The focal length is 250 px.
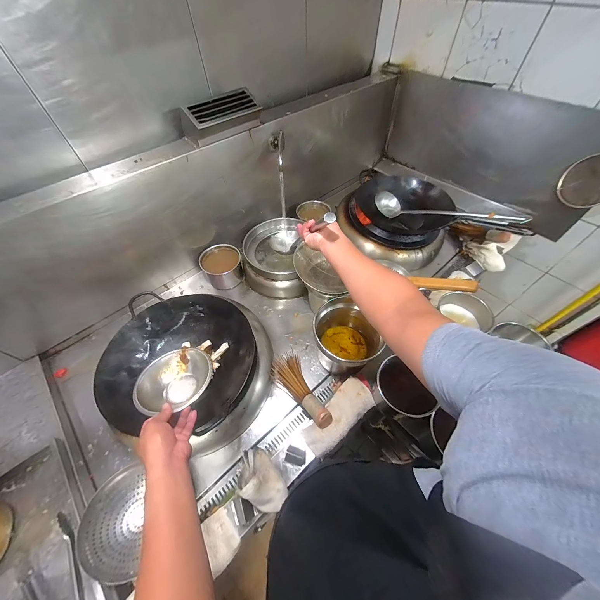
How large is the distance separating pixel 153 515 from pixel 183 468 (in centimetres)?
6.9

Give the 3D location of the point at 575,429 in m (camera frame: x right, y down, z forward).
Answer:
(0.193, 0.090, 0.178)

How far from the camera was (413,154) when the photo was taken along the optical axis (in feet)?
5.057

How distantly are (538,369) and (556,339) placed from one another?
1.768m

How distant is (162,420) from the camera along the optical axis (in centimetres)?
49.0

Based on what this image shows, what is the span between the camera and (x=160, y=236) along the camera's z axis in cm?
104.1

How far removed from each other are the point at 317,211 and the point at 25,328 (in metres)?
1.301

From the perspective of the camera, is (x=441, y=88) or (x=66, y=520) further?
(x=441, y=88)

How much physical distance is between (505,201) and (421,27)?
90.5 cm

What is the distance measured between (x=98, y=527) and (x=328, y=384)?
2.334 feet

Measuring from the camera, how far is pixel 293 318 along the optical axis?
1.052 metres

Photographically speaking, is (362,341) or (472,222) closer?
(362,341)

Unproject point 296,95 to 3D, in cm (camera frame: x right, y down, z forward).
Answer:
(-1.5, -95.2, 117.9)

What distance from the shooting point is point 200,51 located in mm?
834

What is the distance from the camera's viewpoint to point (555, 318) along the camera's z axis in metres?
1.418

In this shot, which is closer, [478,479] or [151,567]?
[478,479]

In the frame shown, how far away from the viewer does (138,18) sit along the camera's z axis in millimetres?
709

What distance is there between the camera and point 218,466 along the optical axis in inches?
30.73

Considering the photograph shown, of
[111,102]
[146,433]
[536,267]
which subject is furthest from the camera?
[536,267]

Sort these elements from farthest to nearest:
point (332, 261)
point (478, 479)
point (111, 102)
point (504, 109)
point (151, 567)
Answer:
1. point (504, 109)
2. point (111, 102)
3. point (332, 261)
4. point (151, 567)
5. point (478, 479)

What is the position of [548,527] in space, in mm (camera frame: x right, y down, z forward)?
(153, 140, 156)

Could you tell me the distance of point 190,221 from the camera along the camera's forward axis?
1.072 meters

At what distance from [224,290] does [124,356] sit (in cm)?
50.6
